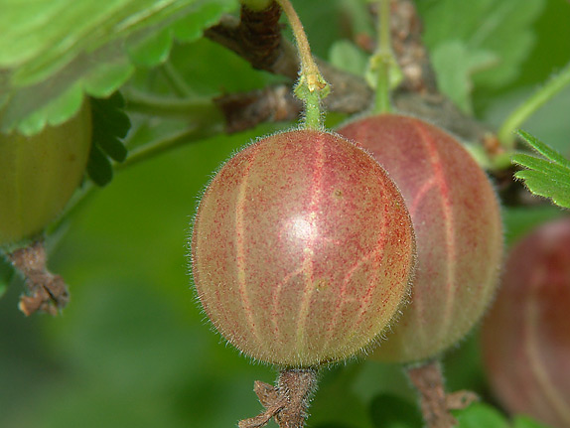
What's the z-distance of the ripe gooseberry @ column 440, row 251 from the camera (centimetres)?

Measured from the camera, the ripe gooseberry @ column 440, row 251 is 10.4 cm away.

